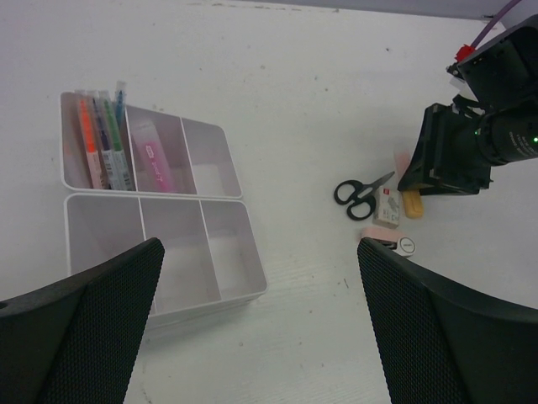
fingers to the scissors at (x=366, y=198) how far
335 mm
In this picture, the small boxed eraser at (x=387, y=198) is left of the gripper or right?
Right
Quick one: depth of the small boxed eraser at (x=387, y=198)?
447 mm
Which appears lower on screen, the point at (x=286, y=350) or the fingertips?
The point at (x=286, y=350)
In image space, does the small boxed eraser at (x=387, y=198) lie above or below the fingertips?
Above
